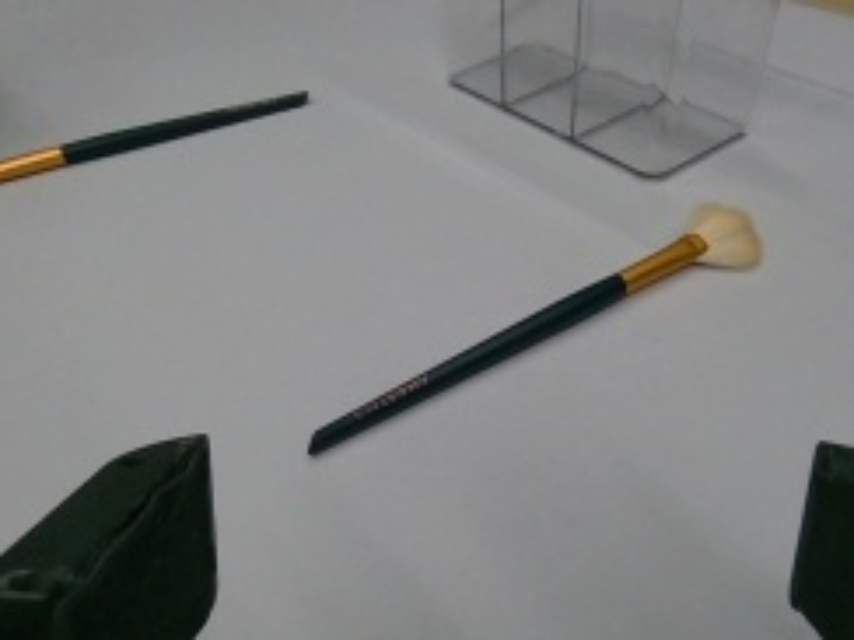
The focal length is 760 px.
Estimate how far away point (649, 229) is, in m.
0.26
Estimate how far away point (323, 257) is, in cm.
26.7
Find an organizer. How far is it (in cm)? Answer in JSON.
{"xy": [635, 75], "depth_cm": 26.2}
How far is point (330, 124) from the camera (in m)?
0.34
